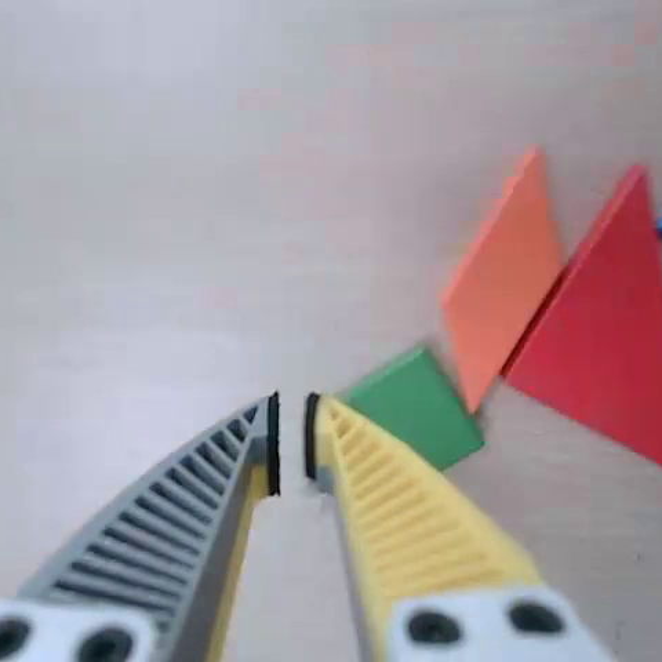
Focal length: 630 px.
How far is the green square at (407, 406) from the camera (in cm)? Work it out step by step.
Actual span ≈ 3.5 cm
Edge pixels: (381, 367), (448, 467)
Span in pixels = sqrt((448 - 381)^2 + (467 - 367)^2) = 120 px
Depth = focal length * actual span / span in pixels = 630 * 3.5 / 120 = 18.4 cm
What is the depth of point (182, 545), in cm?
8.6
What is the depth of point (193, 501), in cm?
9.4
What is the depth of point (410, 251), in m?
0.178
